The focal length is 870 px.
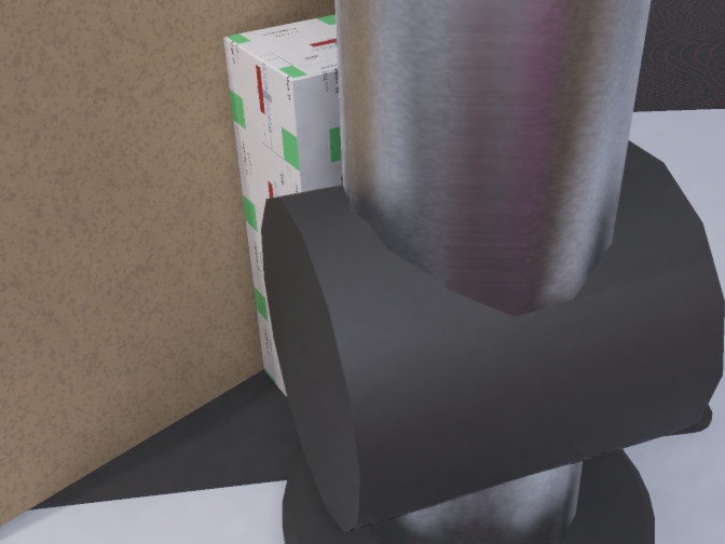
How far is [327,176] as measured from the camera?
1.139 feet

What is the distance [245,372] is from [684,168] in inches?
15.12

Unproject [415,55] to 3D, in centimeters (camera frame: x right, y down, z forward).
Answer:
(1.3, -5.1, 20.7)

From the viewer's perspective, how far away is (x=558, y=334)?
0.24 metres

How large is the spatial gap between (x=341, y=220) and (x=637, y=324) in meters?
0.09

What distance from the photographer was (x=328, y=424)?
26.3 cm

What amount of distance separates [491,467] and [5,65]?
214 millimetres

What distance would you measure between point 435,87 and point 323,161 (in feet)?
0.45

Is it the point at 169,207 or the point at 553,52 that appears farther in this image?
the point at 169,207

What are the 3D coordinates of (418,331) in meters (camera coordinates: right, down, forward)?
(0.015, 0.016, 0.235)

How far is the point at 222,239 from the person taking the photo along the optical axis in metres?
0.41

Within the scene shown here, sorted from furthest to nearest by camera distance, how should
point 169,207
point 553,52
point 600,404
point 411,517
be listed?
point 169,207
point 411,517
point 600,404
point 553,52

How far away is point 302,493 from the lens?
0.34 metres

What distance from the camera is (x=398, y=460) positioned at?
0.24m

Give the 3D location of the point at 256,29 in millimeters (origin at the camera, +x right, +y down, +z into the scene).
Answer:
(-46, -105, 379)

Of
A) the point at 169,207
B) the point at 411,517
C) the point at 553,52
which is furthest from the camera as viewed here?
the point at 169,207

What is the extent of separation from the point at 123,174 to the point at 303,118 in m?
0.08

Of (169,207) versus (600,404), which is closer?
(600,404)

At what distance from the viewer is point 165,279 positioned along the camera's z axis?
0.39 metres

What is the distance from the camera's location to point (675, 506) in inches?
14.79

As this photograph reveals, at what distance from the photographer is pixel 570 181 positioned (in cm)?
22.3

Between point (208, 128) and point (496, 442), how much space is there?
20.2cm

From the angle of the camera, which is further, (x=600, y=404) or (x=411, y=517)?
(x=411, y=517)
